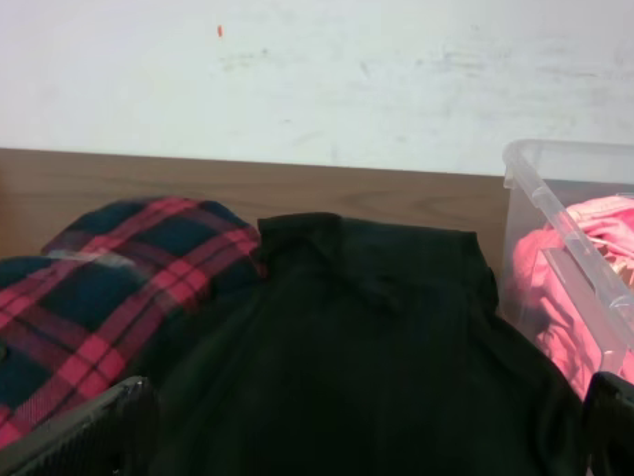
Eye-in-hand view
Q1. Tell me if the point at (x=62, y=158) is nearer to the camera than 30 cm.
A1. no

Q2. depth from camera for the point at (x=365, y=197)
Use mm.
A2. about 528 mm

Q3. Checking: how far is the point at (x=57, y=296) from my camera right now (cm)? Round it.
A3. about 28 cm

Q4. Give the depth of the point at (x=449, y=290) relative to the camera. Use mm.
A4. about 311 mm

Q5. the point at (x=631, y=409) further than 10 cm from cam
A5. no

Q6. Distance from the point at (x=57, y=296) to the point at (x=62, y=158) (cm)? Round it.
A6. about 41 cm

